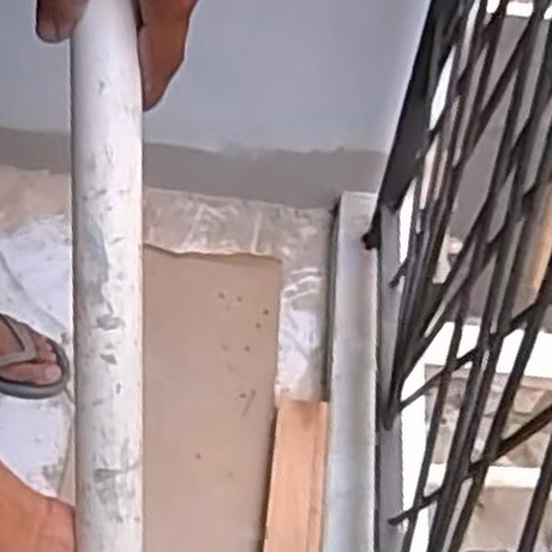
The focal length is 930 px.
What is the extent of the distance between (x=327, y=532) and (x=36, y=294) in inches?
21.67

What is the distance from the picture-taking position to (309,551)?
1083 millimetres

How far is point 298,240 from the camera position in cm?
148.9

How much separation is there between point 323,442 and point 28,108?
0.57 metres

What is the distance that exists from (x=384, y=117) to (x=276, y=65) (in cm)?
17.1

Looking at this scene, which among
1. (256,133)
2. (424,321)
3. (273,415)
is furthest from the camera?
(256,133)

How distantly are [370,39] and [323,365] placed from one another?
45.2 cm

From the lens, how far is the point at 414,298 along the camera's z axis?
1.05 metres

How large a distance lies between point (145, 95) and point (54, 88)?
0.81m

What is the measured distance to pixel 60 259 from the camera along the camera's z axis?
1.37m

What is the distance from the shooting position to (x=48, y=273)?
1357mm

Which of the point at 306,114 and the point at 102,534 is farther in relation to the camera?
the point at 306,114

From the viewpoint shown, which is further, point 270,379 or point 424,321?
point 270,379

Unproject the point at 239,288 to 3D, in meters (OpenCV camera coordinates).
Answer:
(-0.057, 0.019, 1.406)

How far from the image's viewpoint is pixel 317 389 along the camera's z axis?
130.2cm

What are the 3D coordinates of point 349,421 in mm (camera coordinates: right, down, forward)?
(92, 186, 1191)

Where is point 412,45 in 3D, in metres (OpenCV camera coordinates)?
(0.175, -0.300, 1.223)

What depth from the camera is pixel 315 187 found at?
1525mm

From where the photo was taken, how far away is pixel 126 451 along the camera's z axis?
16.82 inches

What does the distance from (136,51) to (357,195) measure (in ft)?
3.41

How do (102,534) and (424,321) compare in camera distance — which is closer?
(102,534)

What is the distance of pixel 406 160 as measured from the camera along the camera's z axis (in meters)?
1.29

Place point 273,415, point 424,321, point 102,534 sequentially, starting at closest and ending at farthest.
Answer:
point 102,534
point 424,321
point 273,415
